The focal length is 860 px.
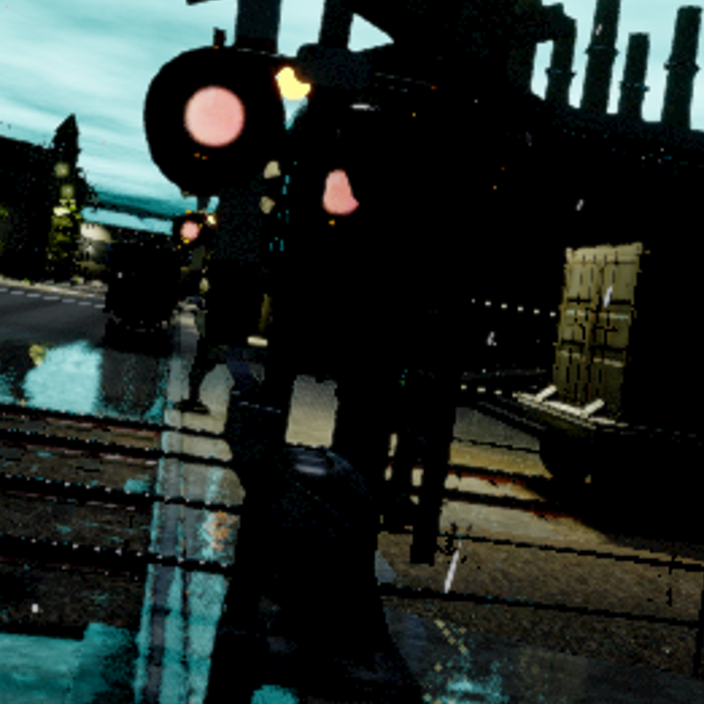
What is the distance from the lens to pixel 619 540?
13041mm

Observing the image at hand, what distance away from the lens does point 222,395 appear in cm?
2012

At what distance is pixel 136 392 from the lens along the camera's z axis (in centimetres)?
1991

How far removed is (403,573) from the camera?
9100 mm

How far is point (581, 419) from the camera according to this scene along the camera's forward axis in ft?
44.4

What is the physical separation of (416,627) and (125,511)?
3676 mm

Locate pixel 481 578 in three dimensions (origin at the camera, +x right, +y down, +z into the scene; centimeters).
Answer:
(124, 219, 930)

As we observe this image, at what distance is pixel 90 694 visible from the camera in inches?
228

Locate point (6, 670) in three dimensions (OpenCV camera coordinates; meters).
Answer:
(-2.37, 2.12, 5.99)

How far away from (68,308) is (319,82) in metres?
45.3

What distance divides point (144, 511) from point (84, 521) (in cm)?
73

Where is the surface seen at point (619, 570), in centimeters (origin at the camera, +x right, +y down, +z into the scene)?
(293, 236, 1060)

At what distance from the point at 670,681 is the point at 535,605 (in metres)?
1.28

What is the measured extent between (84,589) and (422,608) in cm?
294

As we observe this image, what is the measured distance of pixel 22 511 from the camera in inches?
356

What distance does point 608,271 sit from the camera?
14219 millimetres

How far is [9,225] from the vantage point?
7246 cm
